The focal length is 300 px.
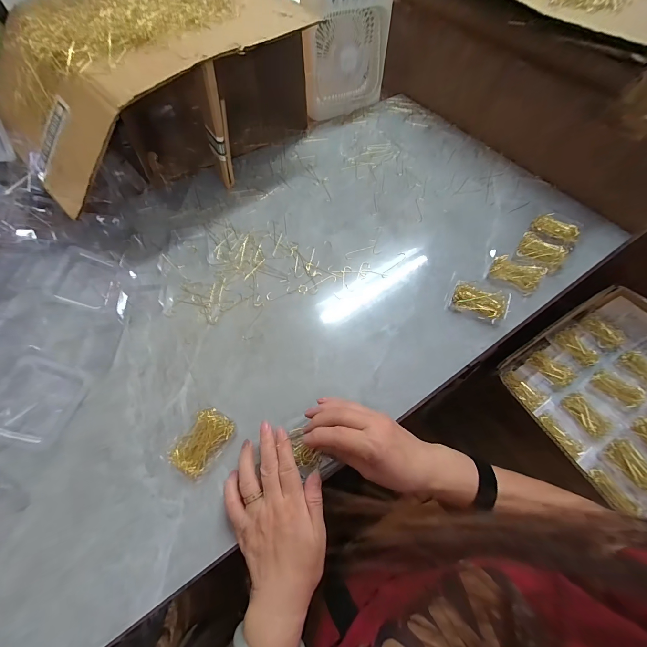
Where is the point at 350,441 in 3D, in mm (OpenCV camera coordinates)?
(27, 117, 293)

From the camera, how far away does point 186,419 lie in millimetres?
370

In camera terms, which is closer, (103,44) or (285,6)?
(103,44)

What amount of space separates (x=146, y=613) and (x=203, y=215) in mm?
551

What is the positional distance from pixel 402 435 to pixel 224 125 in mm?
546

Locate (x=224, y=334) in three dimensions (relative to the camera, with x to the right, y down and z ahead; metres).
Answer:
(-0.142, 0.016, 0.428)

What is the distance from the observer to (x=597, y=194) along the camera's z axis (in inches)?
21.42

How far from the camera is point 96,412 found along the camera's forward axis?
0.376 meters

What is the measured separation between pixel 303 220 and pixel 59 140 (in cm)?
37.8

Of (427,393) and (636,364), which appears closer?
(427,393)

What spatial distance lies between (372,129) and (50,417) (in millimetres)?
798

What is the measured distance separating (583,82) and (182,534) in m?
0.852

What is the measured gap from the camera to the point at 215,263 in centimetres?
49.1

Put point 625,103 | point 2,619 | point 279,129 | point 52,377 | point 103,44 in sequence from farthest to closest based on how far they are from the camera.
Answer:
point 279,129 → point 625,103 → point 103,44 → point 52,377 → point 2,619

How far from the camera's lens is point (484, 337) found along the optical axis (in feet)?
1.381

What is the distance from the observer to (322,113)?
2.446 ft

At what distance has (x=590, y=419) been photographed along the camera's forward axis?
492mm

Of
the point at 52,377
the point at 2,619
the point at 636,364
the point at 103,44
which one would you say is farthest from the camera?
the point at 636,364

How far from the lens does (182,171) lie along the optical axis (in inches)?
24.36

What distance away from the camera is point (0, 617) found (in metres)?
0.284

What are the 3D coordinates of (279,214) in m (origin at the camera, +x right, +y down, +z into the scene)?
(-0.082, -0.201, 0.549)

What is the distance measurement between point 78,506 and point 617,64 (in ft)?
3.023
